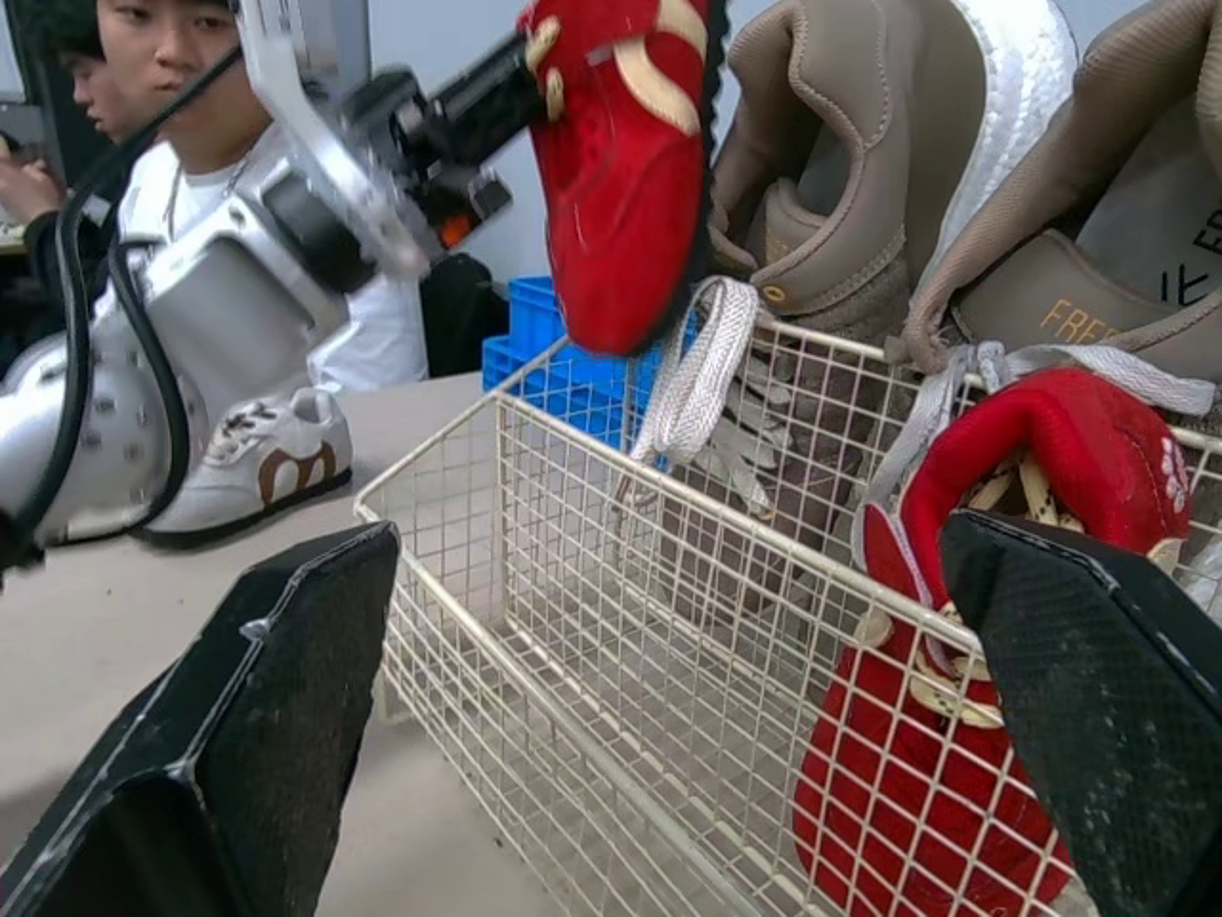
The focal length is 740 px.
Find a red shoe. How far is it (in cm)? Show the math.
Pixel: (631, 67)
Edge pixels: (543, 178), (709, 178)
Span in the image = 709 − 543 = 166 px
Real span ≈ 5.7 cm
Distance = focal length × real span / span in the image = 740 × 5.7 / 166 = 25.4 cm
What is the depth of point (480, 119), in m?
0.242
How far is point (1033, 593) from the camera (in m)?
0.080
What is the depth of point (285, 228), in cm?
23.0
